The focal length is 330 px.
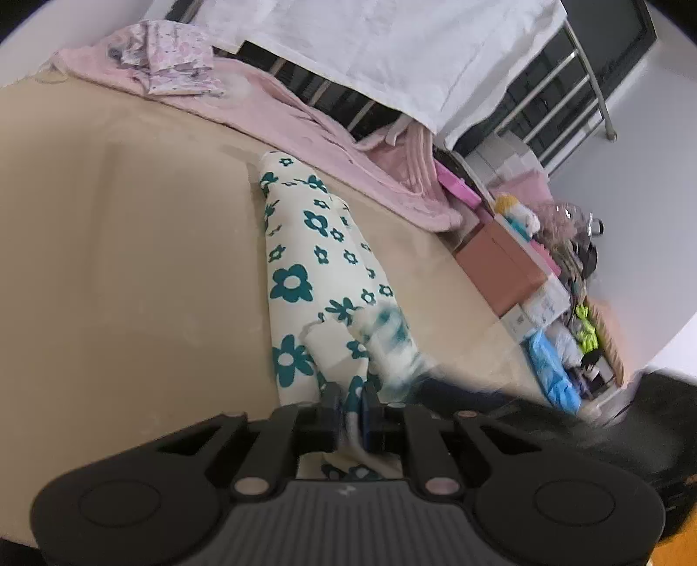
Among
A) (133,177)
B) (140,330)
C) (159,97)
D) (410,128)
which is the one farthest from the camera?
(410,128)

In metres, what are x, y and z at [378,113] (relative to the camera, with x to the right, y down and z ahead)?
(0.082, -0.536, 0.743)

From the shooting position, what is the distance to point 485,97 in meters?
0.679

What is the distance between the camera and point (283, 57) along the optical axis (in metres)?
0.527

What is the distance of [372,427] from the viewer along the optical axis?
9.9cm

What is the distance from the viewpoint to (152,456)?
60 mm

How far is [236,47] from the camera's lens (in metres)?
0.464

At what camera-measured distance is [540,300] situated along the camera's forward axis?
0.538 metres

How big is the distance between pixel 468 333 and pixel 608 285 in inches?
35.79

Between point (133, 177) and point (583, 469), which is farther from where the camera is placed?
point (133, 177)

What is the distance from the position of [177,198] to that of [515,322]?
0.584 metres

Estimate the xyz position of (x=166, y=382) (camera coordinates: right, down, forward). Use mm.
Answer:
(-82, 30, 130)

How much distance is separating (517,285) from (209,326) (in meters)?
0.570

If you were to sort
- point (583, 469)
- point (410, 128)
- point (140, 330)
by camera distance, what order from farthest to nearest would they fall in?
1. point (410, 128)
2. point (140, 330)
3. point (583, 469)

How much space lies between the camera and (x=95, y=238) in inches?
5.75

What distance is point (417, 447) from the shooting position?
0.076m

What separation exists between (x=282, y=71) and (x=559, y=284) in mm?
767

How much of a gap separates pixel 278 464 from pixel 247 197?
0.922 ft

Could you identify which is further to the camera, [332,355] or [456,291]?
[456,291]

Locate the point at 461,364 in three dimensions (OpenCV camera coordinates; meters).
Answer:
(0.125, 0.054, 0.341)

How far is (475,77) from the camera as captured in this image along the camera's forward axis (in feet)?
2.082

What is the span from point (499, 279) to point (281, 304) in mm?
533

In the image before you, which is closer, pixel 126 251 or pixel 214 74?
pixel 126 251
